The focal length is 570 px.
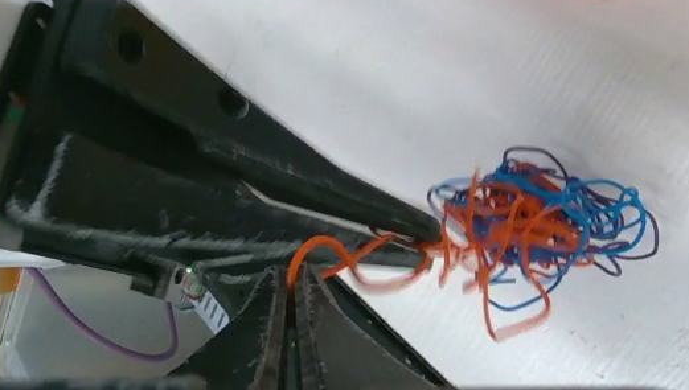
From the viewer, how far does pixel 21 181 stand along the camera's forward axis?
128 mm

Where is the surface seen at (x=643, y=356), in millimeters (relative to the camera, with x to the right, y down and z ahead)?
(159, 87, 317)

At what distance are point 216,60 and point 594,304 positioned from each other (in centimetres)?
37.4

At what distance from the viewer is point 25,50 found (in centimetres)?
13.5

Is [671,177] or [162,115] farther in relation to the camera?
[671,177]

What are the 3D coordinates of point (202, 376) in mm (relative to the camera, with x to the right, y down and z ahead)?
(-19, 25, 76)

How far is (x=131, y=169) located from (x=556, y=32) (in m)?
0.284

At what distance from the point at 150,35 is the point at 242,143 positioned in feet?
0.123

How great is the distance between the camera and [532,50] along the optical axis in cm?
35.3

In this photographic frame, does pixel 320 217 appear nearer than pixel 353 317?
Yes

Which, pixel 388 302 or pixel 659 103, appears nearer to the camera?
pixel 659 103

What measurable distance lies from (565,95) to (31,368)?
778 mm

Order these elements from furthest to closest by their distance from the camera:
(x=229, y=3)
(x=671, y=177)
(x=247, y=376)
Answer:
(x=229, y=3), (x=671, y=177), (x=247, y=376)

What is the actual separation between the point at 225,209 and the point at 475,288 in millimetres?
252

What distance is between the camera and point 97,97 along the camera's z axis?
0.457 feet

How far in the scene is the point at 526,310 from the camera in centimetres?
35.3

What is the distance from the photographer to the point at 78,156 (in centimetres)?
13.1

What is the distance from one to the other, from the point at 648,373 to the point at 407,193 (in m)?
0.176

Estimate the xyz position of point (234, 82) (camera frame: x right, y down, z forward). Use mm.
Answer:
(-99, -101, 508)

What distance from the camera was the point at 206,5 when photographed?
1.746 ft

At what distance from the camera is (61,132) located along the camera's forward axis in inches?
5.21

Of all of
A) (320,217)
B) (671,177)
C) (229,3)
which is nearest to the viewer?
(320,217)

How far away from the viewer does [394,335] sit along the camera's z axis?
40.9cm
